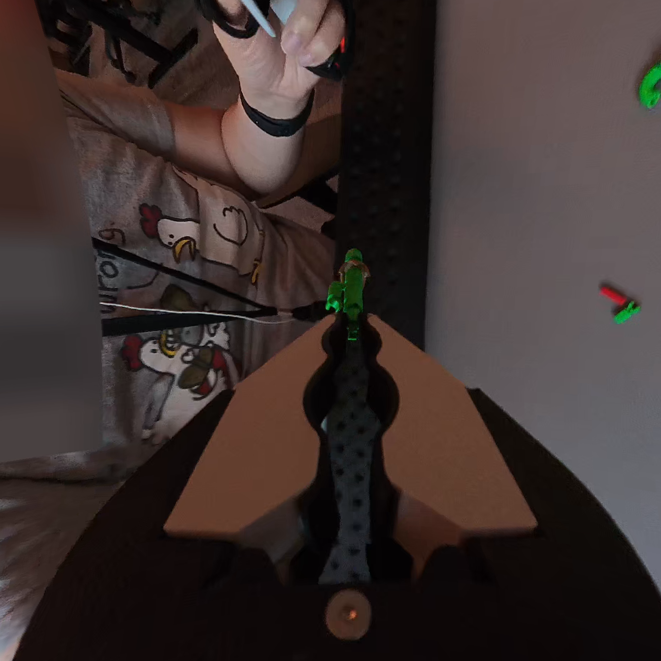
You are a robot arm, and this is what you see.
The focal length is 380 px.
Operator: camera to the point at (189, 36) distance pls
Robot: 2250 mm
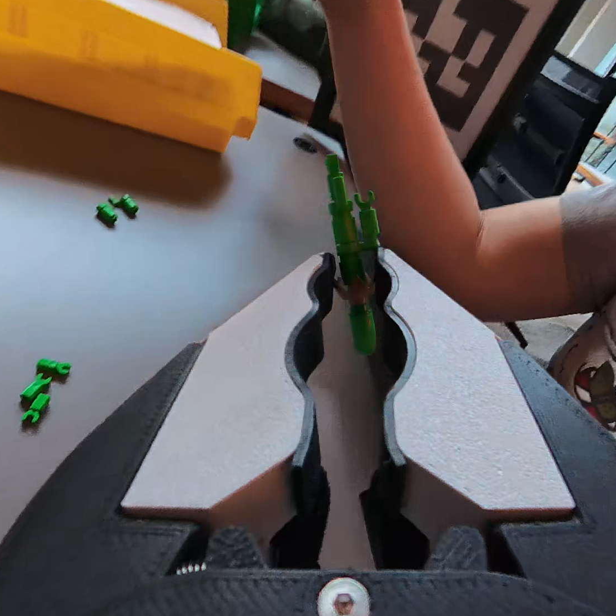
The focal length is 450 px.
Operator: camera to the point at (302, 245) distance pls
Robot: 426 mm
